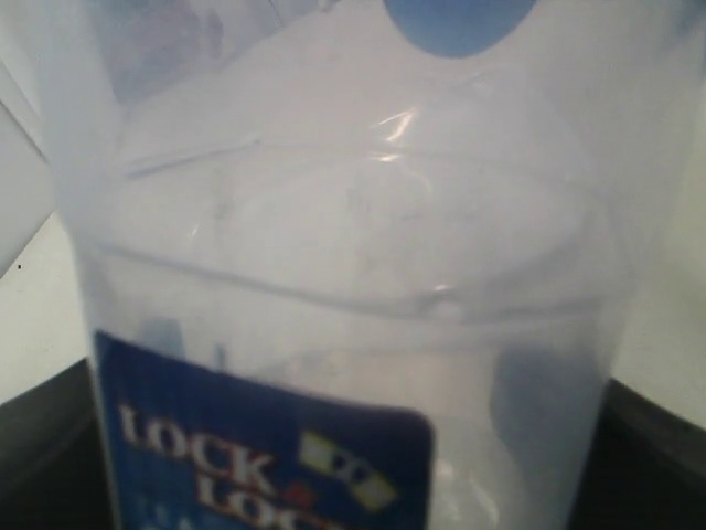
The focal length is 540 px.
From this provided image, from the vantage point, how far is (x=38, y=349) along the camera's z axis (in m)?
0.372

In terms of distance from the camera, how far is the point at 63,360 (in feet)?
1.126

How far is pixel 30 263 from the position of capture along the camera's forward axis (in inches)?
20.39
